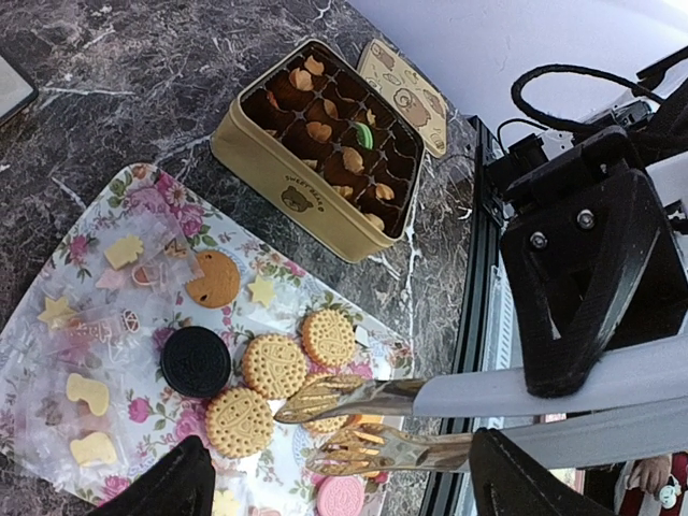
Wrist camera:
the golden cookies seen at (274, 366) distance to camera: 24.8 centimeters.
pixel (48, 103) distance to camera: 20.9 centimeters.
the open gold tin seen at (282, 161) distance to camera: 27.7 centimeters.
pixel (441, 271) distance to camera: 44.0 centimeters.
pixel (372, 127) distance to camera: 37.1 centimeters.
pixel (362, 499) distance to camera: 25.6 centimeters.
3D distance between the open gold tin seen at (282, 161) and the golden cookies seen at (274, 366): 15.2 centimeters.
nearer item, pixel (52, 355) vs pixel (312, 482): Pixel (52, 355).
